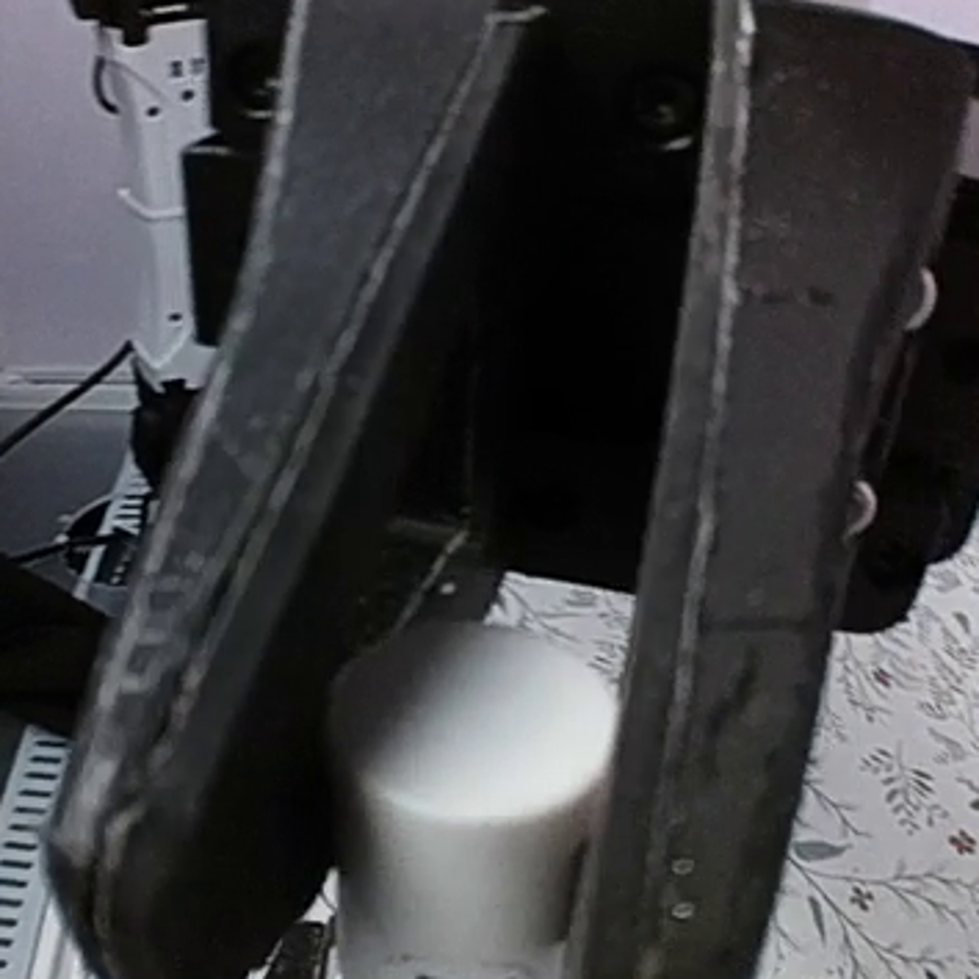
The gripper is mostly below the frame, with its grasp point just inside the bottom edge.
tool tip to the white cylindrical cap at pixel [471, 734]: 6.2 centimeters.
